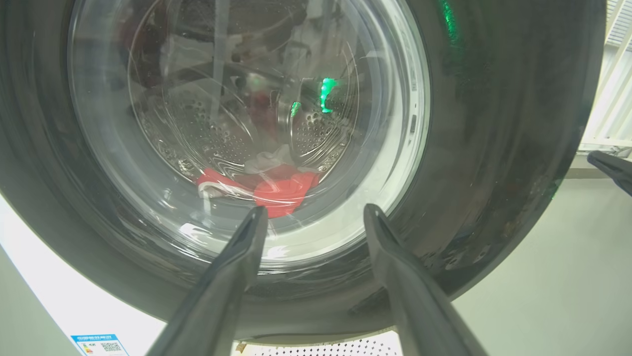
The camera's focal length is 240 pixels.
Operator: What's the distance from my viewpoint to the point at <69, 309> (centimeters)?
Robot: I'd say 31.7 centimeters.
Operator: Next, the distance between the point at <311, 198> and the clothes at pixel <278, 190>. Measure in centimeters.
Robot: Approximately 5.0 centimeters.
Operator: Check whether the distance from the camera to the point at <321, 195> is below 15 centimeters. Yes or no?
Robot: no
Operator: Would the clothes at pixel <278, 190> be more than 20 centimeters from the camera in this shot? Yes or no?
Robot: yes
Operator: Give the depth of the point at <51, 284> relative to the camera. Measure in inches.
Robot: It's 11.5 inches away.
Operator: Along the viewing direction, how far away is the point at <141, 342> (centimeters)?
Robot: 37.0 centimeters.
